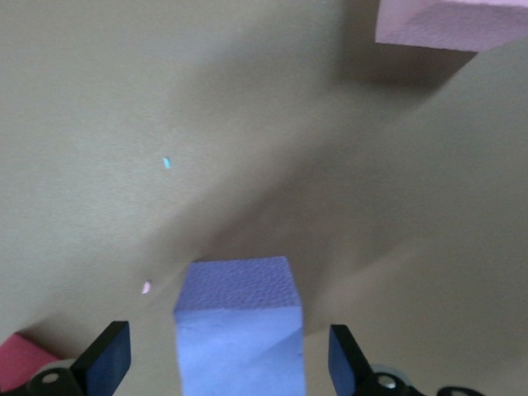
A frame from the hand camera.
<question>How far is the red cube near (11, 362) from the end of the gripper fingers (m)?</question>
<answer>Estimated at 0.137 m.</answer>
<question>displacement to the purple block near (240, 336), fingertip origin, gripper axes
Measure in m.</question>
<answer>0.006 m to the right, 0.009 m up and 0.013 m back to reach the purple block near (240, 336).</answer>
